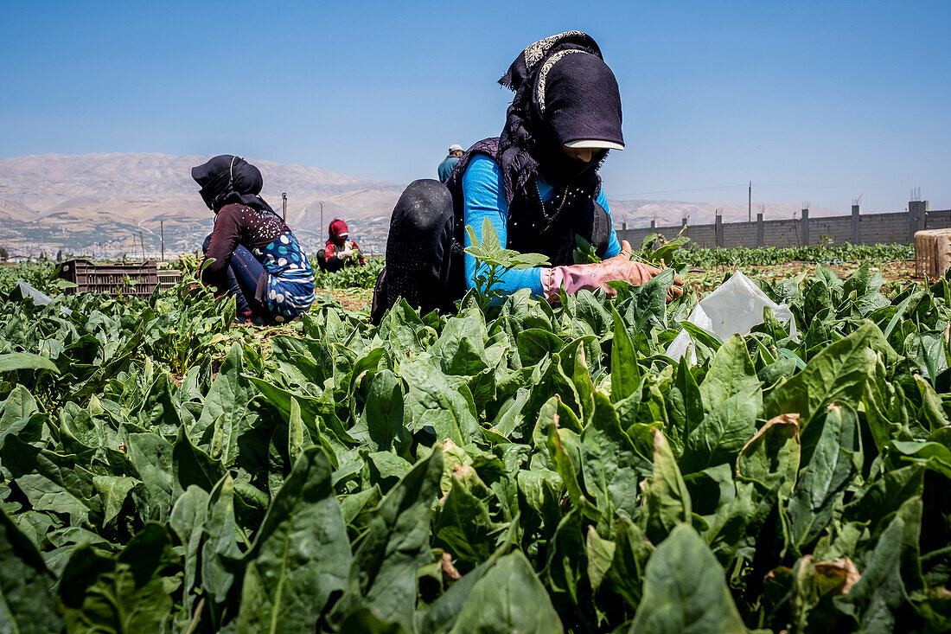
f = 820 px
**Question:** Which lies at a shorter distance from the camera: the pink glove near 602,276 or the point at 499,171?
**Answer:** the pink glove near 602,276

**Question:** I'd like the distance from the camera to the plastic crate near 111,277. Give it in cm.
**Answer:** 384.2 centimetres

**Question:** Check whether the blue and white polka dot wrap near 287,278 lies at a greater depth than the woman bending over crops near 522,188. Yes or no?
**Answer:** yes

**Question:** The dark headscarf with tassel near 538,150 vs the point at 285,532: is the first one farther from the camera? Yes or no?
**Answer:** yes

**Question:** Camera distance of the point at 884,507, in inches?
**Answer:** 31.5 inches

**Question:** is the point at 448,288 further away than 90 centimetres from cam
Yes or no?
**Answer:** yes

